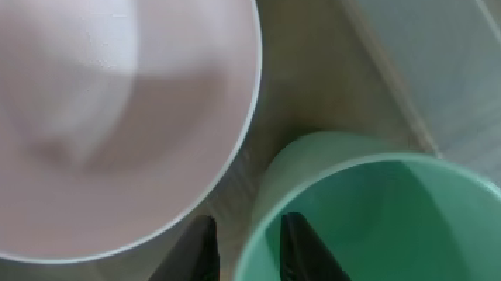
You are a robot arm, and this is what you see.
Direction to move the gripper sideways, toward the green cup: right.
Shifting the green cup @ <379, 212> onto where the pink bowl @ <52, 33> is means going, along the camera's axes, 13 cm left, 7 cm up and 0 cm back.
